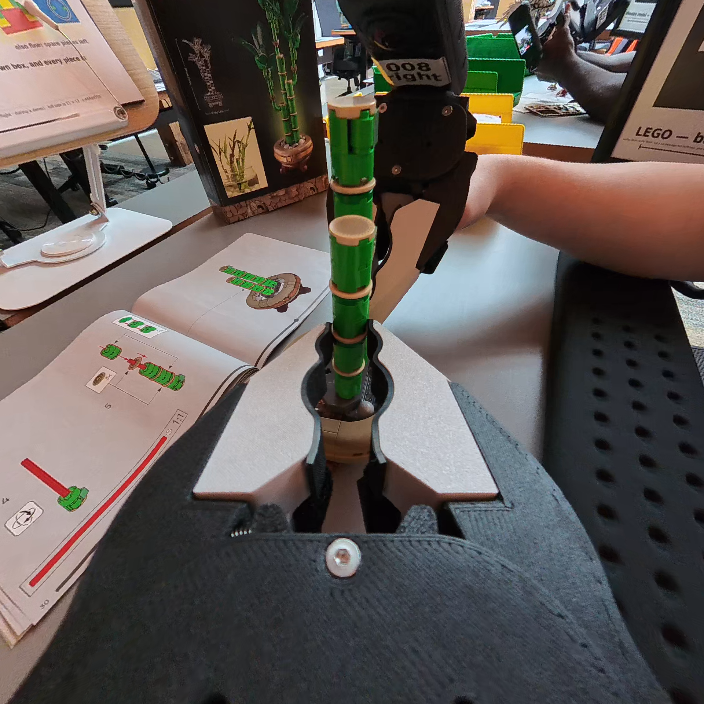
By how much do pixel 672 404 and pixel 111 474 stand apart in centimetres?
39.1

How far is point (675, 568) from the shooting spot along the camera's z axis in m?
0.146

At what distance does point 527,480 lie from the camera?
0.216 feet

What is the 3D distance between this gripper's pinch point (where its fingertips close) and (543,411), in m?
0.175

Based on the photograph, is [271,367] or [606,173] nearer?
[271,367]

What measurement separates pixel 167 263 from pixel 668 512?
50.6cm

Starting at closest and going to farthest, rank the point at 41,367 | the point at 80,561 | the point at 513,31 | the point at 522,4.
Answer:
1. the point at 80,561
2. the point at 41,367
3. the point at 522,4
4. the point at 513,31

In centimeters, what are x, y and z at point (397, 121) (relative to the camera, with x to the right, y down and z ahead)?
(2.8, -14.2, 18.2)

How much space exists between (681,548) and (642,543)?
18mm

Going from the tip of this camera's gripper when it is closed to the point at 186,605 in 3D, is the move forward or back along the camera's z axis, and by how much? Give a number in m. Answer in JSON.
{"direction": "back", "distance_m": 0.108}

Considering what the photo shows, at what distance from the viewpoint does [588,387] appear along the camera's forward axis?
0.710ft

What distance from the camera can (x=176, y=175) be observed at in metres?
2.511

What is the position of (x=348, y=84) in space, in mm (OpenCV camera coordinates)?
(-50, -3498, 3868)

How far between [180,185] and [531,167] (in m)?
0.589

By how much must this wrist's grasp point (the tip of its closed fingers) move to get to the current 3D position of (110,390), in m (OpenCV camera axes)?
(-0.198, 0.046, 0.091)

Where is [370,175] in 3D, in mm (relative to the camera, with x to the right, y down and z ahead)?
(6, -62, 104)

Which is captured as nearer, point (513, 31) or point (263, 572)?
point (263, 572)

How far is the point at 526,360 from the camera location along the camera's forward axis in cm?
26.0

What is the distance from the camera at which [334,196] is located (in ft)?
0.359

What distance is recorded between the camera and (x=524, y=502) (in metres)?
0.062

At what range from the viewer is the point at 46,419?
233 millimetres

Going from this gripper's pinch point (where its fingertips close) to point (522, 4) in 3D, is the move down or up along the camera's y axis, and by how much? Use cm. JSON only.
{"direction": "up", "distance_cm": 74.2}

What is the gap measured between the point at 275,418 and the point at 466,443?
51 millimetres

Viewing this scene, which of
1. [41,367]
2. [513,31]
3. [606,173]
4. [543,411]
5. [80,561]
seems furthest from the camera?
[513,31]

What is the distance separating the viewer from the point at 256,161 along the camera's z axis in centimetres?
41.9
